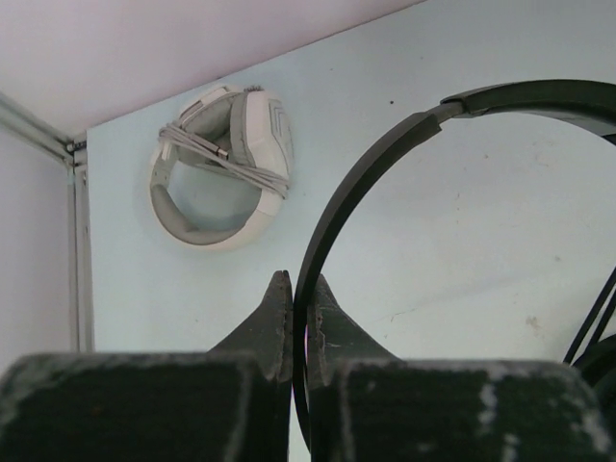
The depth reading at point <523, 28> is 51.1 cm.
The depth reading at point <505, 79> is 49.5 cm.
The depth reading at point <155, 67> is 57.3 cm.
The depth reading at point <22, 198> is 57.1 cm.
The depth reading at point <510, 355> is 40.3 cm.
